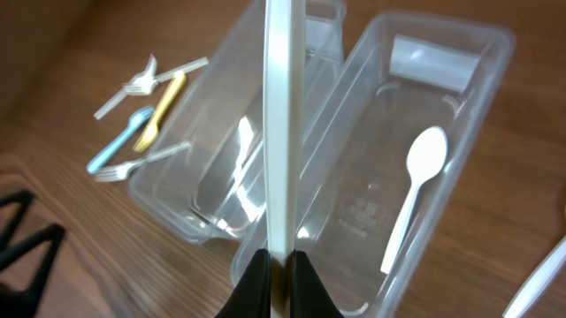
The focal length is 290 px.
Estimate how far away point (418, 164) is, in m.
0.319
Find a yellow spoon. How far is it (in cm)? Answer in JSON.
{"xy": [146, 140], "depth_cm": 47.7}
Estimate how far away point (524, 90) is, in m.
0.326
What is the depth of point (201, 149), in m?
0.441
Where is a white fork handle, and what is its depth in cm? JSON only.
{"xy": [541, 277], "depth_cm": 26.1}
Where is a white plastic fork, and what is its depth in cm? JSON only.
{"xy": [115, 173], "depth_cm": 47.8}
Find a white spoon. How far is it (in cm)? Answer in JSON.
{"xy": [429, 148], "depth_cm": 31.9}
